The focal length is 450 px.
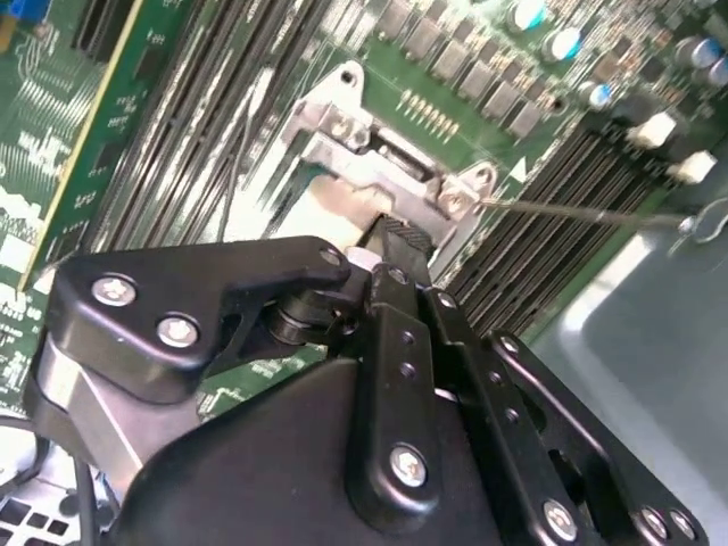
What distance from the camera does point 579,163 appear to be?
0.156 metres

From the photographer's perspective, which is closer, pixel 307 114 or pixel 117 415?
pixel 117 415

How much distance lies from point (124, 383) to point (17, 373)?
16.1 centimetres

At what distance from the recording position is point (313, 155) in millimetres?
147

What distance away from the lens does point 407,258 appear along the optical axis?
150 mm

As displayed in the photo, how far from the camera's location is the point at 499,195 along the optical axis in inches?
6.36

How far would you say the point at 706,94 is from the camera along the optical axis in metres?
0.150

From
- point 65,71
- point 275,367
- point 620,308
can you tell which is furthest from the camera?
point 275,367

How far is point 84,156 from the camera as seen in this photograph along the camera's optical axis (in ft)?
0.398

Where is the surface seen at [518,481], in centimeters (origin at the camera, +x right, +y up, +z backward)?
(2.5, -3.4, -7.1)

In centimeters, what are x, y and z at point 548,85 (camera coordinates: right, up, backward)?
(6.1, 6.0, -14.7)

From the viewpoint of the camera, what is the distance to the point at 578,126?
15.3cm

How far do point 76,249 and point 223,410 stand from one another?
0.089m

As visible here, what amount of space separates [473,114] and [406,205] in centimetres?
3.7

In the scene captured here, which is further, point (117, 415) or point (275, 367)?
point (275, 367)

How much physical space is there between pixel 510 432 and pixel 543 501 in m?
0.014

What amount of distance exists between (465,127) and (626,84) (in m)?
0.055

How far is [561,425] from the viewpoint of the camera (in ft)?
0.340

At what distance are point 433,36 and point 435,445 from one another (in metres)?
0.115

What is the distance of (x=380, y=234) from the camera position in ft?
0.499

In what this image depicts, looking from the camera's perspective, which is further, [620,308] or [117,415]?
[620,308]

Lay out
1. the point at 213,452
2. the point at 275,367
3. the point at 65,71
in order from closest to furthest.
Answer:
the point at 213,452 → the point at 65,71 → the point at 275,367

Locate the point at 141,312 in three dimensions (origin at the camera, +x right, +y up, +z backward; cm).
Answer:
(-3.4, -0.7, -7.0)
